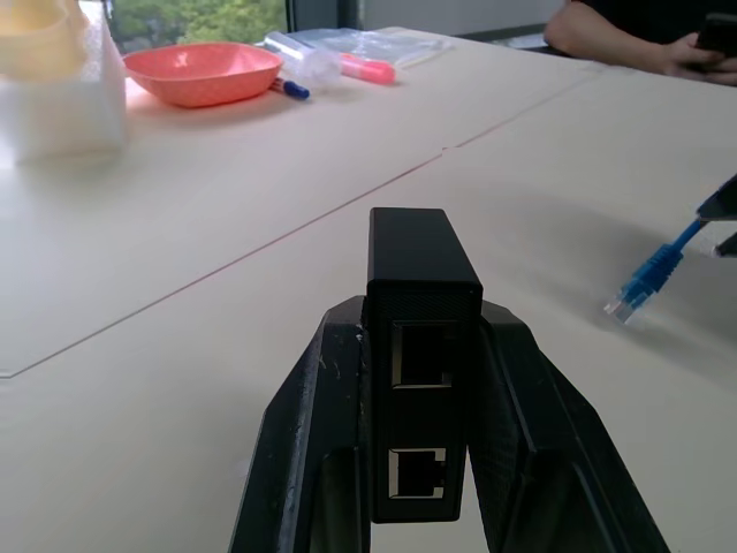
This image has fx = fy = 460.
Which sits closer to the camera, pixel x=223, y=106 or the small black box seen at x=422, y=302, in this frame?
the small black box seen at x=422, y=302
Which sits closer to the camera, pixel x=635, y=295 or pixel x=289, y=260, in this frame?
pixel x=635, y=295
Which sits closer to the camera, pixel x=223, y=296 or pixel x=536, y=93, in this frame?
pixel x=223, y=296
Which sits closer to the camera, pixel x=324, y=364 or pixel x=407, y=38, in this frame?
pixel x=324, y=364
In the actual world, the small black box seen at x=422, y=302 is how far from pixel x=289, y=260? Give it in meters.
0.179 m
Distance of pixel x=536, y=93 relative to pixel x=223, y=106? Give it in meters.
0.335 m
